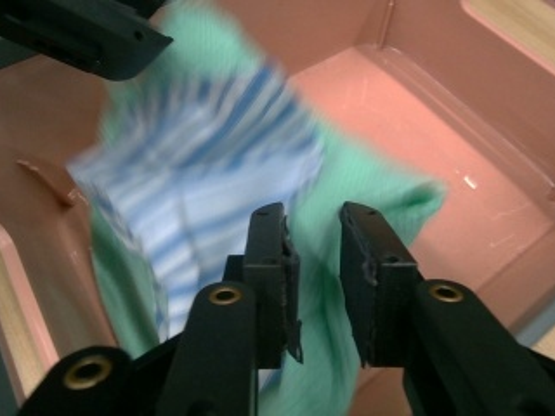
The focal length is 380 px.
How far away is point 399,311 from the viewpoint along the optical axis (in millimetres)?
69

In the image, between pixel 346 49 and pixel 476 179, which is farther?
pixel 346 49

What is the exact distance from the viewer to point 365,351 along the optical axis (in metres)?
0.073

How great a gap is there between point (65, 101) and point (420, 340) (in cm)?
18.6

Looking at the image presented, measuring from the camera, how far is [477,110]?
235 millimetres

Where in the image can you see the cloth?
(202, 174)

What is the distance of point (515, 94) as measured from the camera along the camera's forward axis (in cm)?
21.1

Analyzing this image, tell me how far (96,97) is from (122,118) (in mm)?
77

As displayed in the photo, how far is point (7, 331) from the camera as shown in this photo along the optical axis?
183mm

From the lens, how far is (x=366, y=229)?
0.082m

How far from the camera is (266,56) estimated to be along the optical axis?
9.14 inches

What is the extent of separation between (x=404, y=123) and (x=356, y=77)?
4.9cm

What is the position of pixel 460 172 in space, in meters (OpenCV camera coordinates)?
(0.108, -0.021, 0.220)

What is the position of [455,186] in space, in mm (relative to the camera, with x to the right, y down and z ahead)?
(103, -13, 216)

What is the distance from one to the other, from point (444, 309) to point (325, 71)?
226 millimetres

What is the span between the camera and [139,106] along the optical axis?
12.5cm

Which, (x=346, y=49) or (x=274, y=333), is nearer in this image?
(x=274, y=333)

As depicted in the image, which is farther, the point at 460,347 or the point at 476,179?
the point at 476,179
